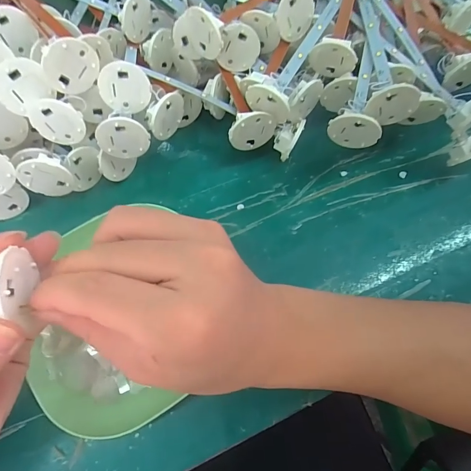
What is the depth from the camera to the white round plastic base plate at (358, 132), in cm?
26.6
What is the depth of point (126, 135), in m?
0.261
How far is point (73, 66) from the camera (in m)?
0.242
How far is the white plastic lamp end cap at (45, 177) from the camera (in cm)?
26.3
